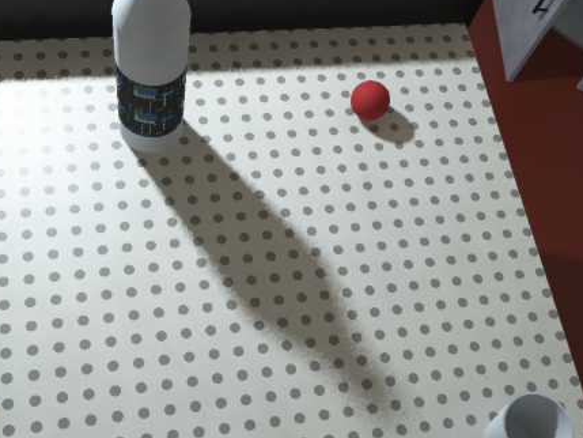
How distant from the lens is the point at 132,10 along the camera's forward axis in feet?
2.784

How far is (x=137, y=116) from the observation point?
994mm

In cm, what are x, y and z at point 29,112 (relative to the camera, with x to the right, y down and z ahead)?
(-36.2, -14.7, 106.7)

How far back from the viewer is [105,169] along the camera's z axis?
104.7 centimetres

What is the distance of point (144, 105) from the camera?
0.970 meters

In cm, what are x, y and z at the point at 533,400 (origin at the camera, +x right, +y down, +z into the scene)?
(28.8, 21.7, 92.9)

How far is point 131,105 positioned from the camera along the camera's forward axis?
0.980 meters

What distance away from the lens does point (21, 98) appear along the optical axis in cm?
107.4

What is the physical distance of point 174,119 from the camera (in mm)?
1022

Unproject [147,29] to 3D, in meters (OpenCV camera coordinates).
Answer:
(-0.158, -0.207, 0.856)

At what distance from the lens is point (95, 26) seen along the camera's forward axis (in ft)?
3.676

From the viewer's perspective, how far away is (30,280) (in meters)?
0.960

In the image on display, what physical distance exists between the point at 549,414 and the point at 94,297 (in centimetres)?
57.4
